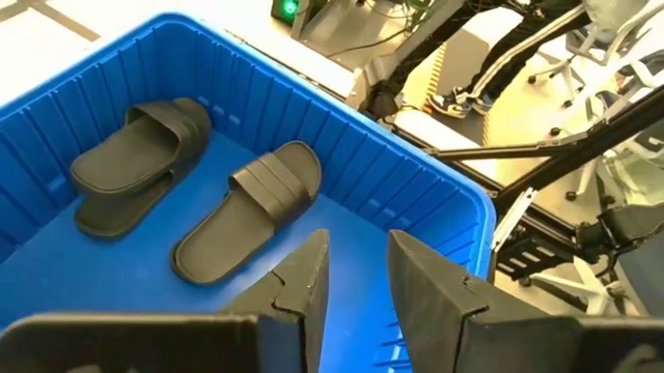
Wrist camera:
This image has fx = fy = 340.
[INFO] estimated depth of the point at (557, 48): 114.6 in.
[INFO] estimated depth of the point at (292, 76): 19.1 in.
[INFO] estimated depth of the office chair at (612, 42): 99.3 in.
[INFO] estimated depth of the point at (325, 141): 21.1 in.
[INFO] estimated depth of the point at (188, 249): 18.1 in.
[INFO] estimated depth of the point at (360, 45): 84.5 in.
